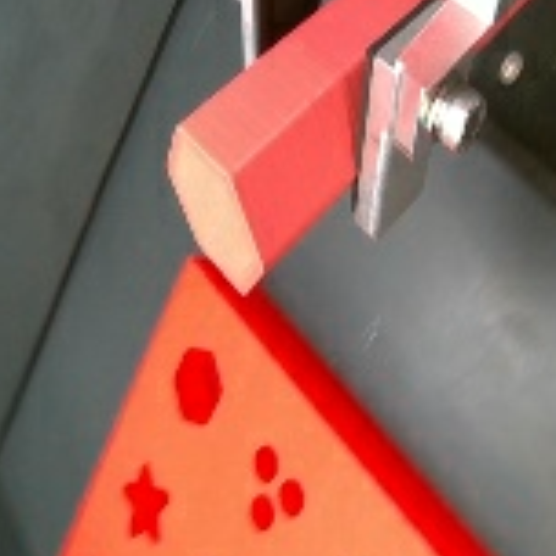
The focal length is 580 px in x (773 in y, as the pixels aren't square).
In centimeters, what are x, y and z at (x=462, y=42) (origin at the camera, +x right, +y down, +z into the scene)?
(3.5, -3.3, 10.6)

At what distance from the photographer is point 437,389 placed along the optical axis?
314 mm

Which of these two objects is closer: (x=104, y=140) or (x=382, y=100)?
(x=382, y=100)

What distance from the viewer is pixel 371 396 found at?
335 mm

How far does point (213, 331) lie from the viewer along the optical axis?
335mm

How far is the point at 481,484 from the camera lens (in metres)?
0.300

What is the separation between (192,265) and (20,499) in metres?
0.282

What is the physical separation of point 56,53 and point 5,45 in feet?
0.115

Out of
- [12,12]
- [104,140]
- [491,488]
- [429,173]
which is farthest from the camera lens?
[104,140]

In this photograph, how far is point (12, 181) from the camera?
44.5 cm

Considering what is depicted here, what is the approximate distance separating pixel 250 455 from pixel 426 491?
96mm

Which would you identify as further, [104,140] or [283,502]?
[104,140]

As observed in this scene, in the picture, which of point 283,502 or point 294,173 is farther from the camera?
point 283,502

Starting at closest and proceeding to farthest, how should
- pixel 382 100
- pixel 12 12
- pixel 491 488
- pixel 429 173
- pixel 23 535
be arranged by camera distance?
pixel 382 100
pixel 491 488
pixel 429 173
pixel 12 12
pixel 23 535

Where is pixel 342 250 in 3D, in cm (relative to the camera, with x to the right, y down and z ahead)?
(3.9, -1.3, 34.8)

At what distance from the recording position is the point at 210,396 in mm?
367

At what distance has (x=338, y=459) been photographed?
290mm

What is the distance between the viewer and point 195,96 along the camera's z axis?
41.5cm

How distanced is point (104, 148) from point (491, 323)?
0.995 ft

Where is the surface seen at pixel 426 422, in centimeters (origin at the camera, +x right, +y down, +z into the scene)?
(8.2, 6.0, 31.7)

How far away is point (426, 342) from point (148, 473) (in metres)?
0.185

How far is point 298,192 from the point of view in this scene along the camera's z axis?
12.5 centimetres

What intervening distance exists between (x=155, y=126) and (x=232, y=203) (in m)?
0.336
